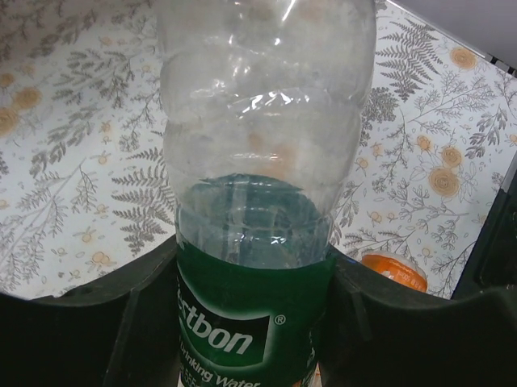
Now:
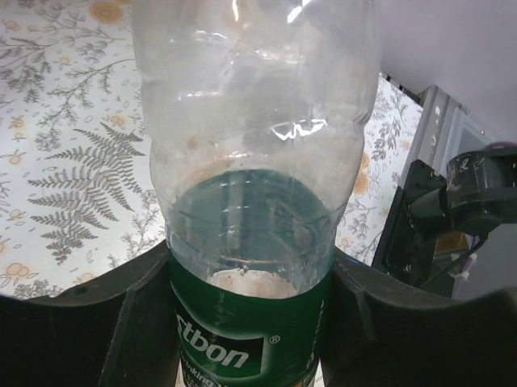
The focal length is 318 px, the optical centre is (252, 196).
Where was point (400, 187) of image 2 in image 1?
[503, 190]
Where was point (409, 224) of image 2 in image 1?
[513, 235]
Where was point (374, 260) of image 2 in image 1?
[463, 275]
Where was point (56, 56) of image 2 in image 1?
[139, 65]
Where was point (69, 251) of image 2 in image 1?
[143, 244]
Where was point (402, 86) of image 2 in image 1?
[513, 69]
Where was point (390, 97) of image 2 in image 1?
[495, 82]
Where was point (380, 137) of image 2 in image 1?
[479, 131]
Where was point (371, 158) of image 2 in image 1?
[465, 156]
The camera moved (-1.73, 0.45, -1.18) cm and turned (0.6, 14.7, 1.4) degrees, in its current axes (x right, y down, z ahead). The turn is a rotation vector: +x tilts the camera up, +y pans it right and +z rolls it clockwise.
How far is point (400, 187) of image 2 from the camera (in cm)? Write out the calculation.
Match in image 1: (503, 190)
Lens distortion: small
Corrected for the turn = (503, 190) rotated by (-0.6, -14.7, -1.4) degrees = (391, 190)
Disparity in x = 391 - 400 = -9 px, too small to triangulate
Depth ≈ 47.4 cm
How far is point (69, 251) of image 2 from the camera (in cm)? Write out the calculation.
Match in image 1: (143, 244)
Lens distortion: small
Corrected for the turn = (143, 244) rotated by (-0.6, -14.7, -1.4) degrees = (42, 258)
Disparity in x = 42 - 69 = -27 px
Pixels from centre = 42 - 252 = -210 px
Depth = (focal length × move right - pixels from centre × move ahead) / disparity = (318 × (-1.73) - (-210) × (-1.18)) / (-27) = (-550.14 - 247.8) / (-27) = -797.94 / (-27) = 29.6 cm
